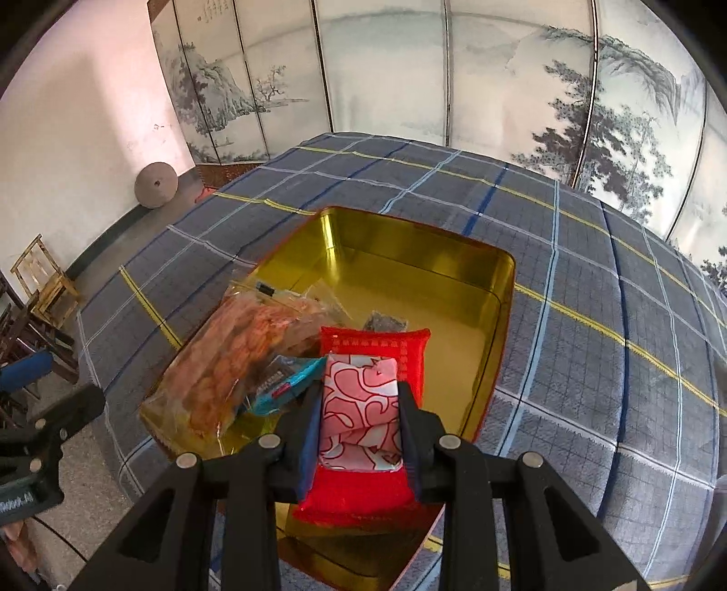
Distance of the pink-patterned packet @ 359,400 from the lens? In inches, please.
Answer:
Roughly 4.1 in from the viewpoint.
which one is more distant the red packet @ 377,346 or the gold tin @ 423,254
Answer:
That's the gold tin.
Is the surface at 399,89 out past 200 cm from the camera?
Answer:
no
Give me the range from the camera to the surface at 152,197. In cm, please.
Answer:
Roughly 198.1 cm from the viewpoint.
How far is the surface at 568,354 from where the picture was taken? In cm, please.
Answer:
That's 18.0 cm.
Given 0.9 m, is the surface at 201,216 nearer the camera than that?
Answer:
yes
